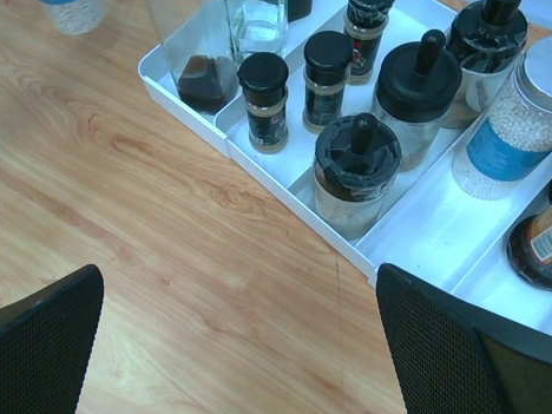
**What's farther from the viewpoint: the spot at [27, 401] or the spot at [438, 240]? Use a full sentence.**
Comparing the spot at [438, 240] and the spot at [27, 401], the more distant object is the spot at [438, 240].

**I'm trying to figure out how much farther back the tray seen at [438, 218] is than the spot at [448, 309]. Any idea? Use a full sentence.**
With the spot at [448, 309] set to zero depth, the tray seen at [438, 218] sits at 32.6 centimetres.

**How far away does the spot at [295, 330] sit from the point where this was shot? Use a full sentence.**
The camera is separated from the spot at [295, 330] by 39.9 centimetres.

**How long would a straight line from the tray seen at [438, 218] to the spot at [448, 309] be? Use a full sentence.**
Measured in 3D, the distance from the tray seen at [438, 218] to the spot at [448, 309] is 34.4 centimetres.

**Looking at this photo, is the spot at [460, 356] or the spot at [191, 32] farther from where the picture was taken? Use a full sentence.**
Comparing how far the spot at [460, 356] and the spot at [191, 32] are from the camera, the farther is the spot at [191, 32].

**Tell me if the spot at [24, 232] is nearer to the camera than 81 centimetres. Write 1 for yes and 0 for no.**
1

